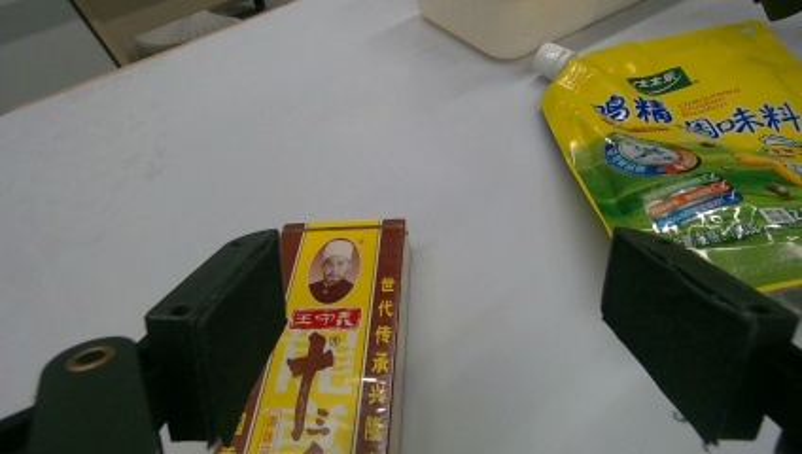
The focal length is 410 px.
Q: Please work out how wide the white cap at 553,55 is.
A: 0.020m
Q: Next: the box at 324,403 or the white cap at 553,55, which is closer to the camera?
A: the box
